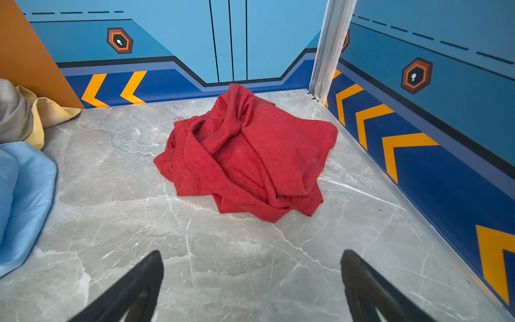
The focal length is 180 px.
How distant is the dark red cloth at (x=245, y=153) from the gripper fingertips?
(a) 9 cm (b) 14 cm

(b) 14 cm

